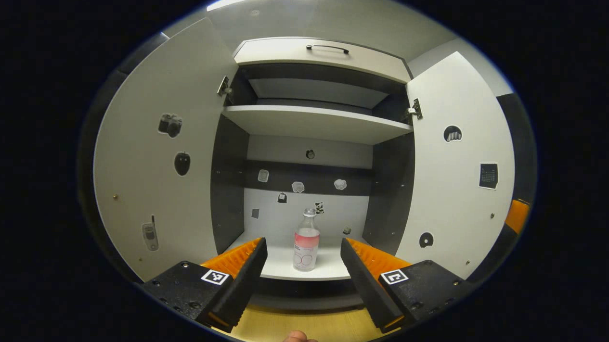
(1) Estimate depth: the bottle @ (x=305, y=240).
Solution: Its depth is about 0.307 meters.
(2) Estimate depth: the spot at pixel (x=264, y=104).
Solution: Its depth is about 0.550 meters.
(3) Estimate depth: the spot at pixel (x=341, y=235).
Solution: Its depth is about 0.545 meters.
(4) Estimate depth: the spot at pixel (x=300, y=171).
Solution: Its depth is about 0.548 meters.
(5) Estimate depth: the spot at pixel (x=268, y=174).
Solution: Its depth is about 0.544 meters.
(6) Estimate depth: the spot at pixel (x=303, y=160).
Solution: Its depth is about 0.552 meters.
